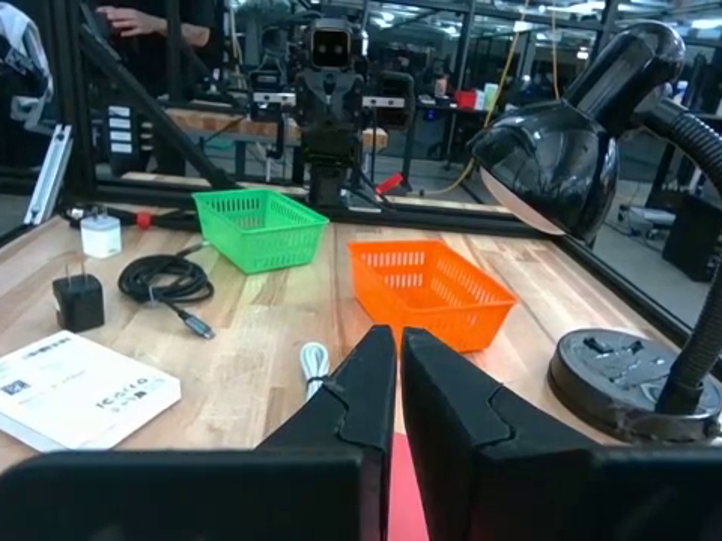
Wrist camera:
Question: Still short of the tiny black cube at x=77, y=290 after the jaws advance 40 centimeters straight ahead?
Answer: No

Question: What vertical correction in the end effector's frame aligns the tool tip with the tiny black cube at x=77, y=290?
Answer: The gripper's vertical error to the tiny black cube at x=77, y=290, expressed in its own frame, is 0.102 meters down.

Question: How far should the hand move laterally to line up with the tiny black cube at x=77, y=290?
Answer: 0.242 meters left to line up with the tiny black cube at x=77, y=290.

